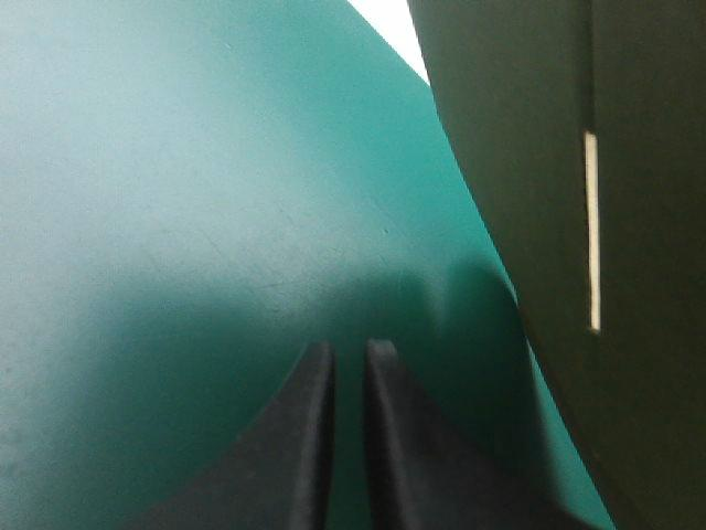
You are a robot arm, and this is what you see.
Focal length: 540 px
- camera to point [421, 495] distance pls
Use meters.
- about 0.065 meters
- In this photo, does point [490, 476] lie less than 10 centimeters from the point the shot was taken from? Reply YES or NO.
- YES
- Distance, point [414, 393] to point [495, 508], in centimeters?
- about 3.2 centimeters
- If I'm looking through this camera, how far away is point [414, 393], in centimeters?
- about 9.3 centimeters
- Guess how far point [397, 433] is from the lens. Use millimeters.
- about 81 millimeters
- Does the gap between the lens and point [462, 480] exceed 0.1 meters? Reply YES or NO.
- NO
